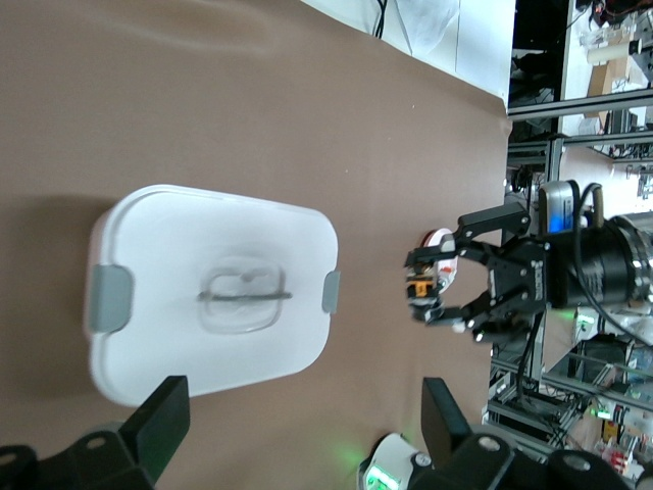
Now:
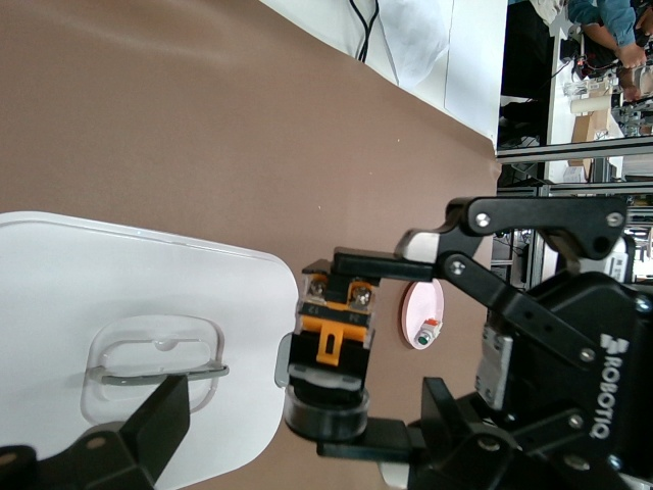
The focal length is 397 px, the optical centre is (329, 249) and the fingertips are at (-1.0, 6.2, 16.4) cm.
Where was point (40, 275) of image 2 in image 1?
[171, 227]
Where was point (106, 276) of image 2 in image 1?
[209, 228]
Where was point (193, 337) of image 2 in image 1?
[264, 273]
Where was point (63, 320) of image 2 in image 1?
[185, 258]
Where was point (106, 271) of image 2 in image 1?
[208, 224]
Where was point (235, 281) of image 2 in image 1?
[291, 231]
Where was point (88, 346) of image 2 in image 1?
[200, 276]
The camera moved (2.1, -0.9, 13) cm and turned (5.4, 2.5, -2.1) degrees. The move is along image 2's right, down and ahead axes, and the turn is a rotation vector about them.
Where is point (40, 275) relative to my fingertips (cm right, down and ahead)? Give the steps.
Same point in image 1: (171, 227)
Lens distortion: small
Corrected for the turn = (171, 227) rotated by (-5.4, -2.5, 2.1) degrees = (151, 258)
Disparity in x = 151 − 40 = 111 px
Pixels from centre = 151 − 329 = -178 px
Depth = (focal length × move right − pixels from centre × move ahead) / disparity = (397 × 2.1 − (-178) × 13) / 111 = (833.7 − (-2314)) / 111 = 3147.7 / 111 = 28.4 cm
Right of the camera ≈ -21.0 cm
Down from the camera ≈ 1.9 cm
Offset = (right, down, depth) − fingertips = (-21.0, 1.9, 28.4) − (-1.0, 6.2, 16.4) = (-20.0, -4.3, 12.0) cm
Between the fingers? no
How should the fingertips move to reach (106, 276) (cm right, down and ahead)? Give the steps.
Same point in image 1: (209, 228)
Lens distortion: small
Corrected for the turn = (209, 228) rotated by (-5.4, -2.5, 2.1) degrees = (190, 261)
Disparity in x = 190 − 106 = 84 px
Pixels from centre = 190 − 329 = -139 px
Depth = (focal length × move right − pixels from centre × move ahead) / disparity = (397 × 2.1 − (-139) × 13) / 84 = (833.7 − (-1807)) / 84 = 2640.7 / 84 = 31.4 cm
Right of the camera ≈ -17.8 cm
Down from the camera ≈ 2.1 cm
Offset = (right, down, depth) − fingertips = (-17.8, 2.1, 31.4) − (-1.0, 6.2, 16.4) = (-16.8, -4.1, 15.0) cm
Between the fingers? no
